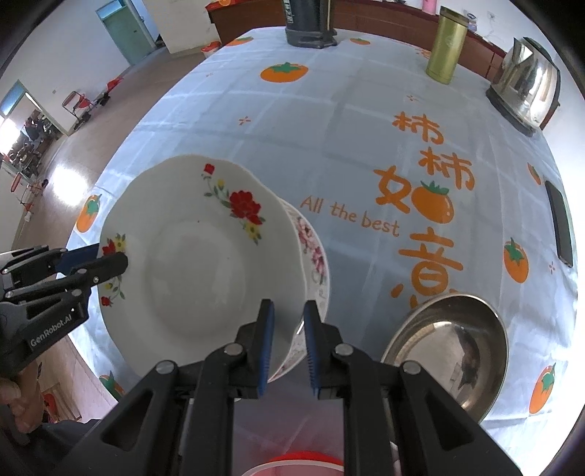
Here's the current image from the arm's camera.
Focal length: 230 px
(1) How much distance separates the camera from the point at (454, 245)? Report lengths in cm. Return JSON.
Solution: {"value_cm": 19.0}
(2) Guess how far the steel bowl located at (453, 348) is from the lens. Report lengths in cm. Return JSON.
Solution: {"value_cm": 14.1}
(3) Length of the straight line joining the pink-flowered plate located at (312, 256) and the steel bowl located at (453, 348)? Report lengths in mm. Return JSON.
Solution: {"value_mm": 151}
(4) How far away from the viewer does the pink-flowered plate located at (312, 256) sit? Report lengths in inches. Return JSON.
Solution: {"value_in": 6.7}
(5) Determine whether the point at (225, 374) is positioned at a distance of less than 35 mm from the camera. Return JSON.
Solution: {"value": false}
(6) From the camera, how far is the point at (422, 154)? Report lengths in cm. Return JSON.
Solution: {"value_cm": 22.8}
